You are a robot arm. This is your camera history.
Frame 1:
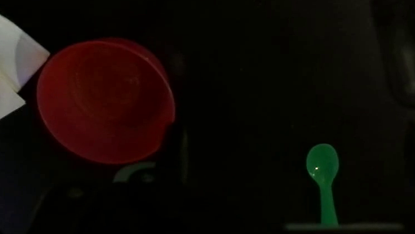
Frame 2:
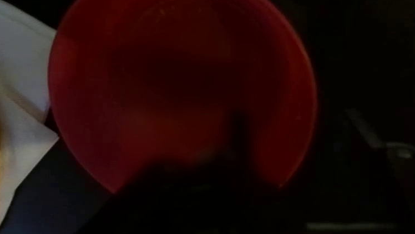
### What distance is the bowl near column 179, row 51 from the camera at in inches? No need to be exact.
8

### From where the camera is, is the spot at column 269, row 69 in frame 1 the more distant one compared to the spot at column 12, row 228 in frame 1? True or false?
false

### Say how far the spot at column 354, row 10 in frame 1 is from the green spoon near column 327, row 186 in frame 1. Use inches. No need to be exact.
7

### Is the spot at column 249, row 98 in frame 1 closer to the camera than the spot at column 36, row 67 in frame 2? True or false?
false

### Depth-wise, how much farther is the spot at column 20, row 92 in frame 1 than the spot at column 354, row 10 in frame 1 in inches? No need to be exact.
2

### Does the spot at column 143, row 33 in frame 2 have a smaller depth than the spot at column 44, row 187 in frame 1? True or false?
true

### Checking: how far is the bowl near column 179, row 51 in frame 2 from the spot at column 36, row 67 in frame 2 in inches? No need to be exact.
3

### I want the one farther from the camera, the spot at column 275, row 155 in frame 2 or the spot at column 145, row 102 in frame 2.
spot at column 145, row 102 in frame 2

